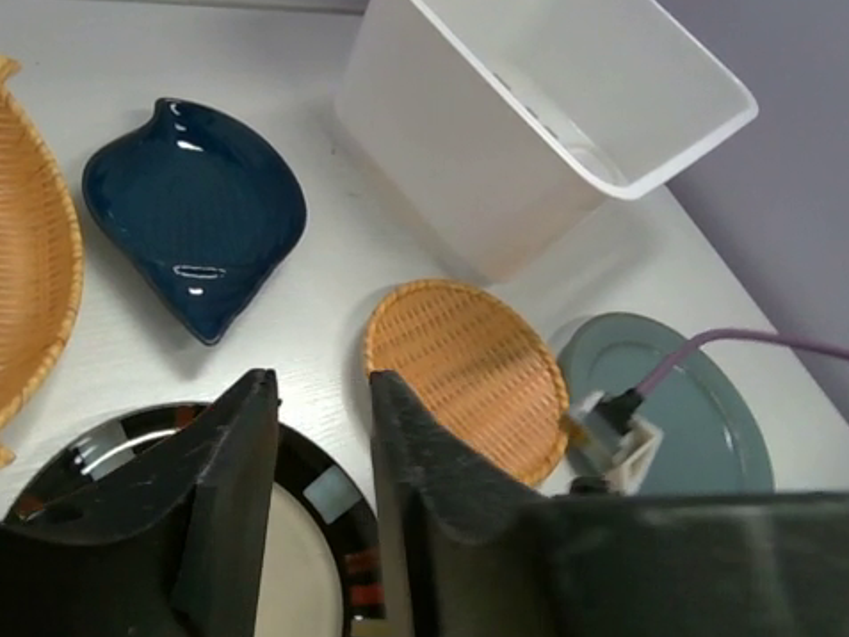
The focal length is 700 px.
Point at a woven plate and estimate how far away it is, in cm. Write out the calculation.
Pixel: (486, 376)
Endpoints: (385, 300), (559, 426)
Span in pixels = √((559 − 385)² + (426 − 300)²) = 215 px
Actual span ≈ 16.6 cm
Depth = focal length × actual span / span in pixels = 700 × 16.6 / 215 = 54.0 cm
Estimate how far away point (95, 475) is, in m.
0.384
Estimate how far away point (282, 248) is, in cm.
50.2
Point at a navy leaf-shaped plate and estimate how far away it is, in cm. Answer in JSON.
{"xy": [193, 194], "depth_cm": 50.8}
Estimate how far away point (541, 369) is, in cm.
56.0
